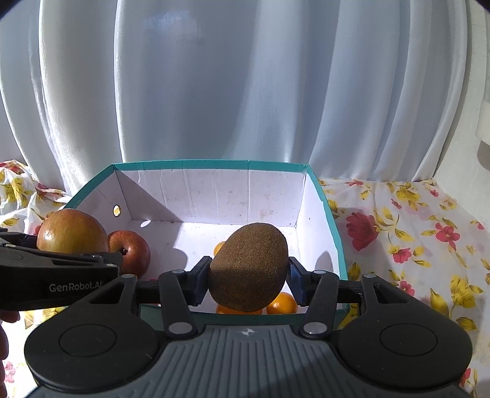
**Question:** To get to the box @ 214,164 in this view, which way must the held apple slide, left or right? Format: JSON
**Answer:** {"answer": "right"}

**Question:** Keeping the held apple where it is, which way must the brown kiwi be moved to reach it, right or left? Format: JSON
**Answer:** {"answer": "left"}

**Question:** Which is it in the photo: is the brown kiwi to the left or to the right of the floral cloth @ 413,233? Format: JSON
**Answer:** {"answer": "left"}

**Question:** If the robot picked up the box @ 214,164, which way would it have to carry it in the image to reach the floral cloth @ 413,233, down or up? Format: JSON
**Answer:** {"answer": "down"}

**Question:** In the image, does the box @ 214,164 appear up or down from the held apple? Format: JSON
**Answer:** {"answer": "up"}

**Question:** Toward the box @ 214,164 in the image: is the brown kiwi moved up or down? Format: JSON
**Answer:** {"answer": "up"}

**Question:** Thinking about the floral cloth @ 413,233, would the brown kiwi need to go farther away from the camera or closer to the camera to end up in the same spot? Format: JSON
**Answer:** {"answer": "farther"}

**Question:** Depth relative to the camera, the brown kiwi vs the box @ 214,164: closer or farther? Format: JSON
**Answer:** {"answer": "closer"}

